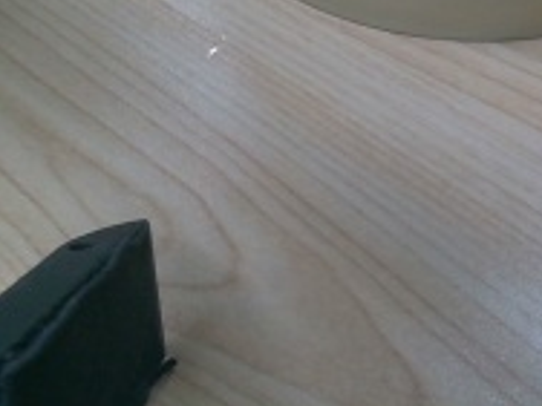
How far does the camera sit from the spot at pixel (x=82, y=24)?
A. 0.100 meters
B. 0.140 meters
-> B.
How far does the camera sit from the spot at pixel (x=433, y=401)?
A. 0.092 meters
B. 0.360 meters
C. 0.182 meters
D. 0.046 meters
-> A.
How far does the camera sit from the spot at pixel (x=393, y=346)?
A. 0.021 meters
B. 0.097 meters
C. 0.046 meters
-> B.
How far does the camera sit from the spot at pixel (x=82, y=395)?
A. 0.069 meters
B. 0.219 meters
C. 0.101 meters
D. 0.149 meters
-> A.
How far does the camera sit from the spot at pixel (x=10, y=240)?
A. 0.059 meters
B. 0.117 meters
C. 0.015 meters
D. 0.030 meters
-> B.
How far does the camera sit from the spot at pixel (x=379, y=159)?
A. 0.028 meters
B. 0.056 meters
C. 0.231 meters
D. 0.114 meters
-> D.
